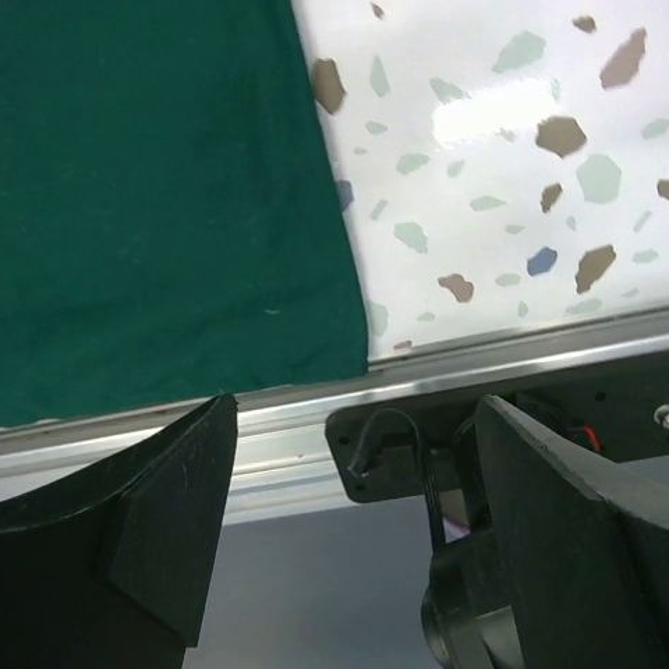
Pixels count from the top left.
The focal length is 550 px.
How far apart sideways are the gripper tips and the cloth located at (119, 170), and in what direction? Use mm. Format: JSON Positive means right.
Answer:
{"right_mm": -102}
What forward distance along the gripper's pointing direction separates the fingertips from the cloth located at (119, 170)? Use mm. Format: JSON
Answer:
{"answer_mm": 122}
